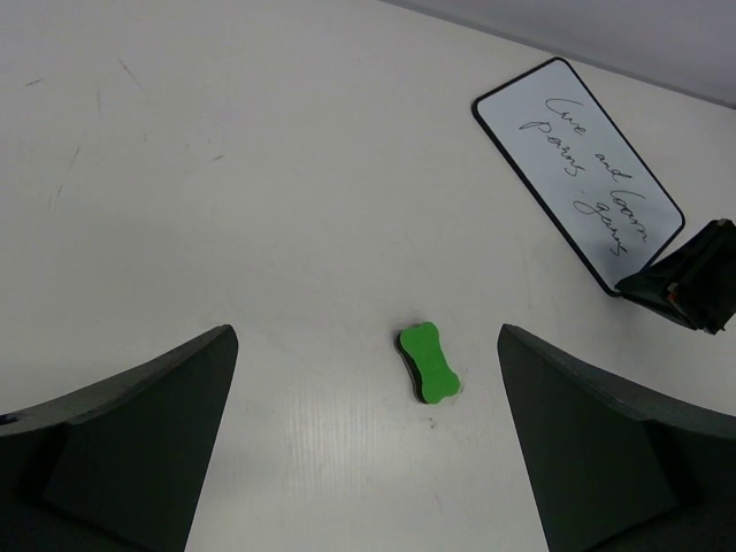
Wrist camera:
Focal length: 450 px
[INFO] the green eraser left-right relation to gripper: right
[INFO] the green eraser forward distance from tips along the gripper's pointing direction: 13.7 centimetres
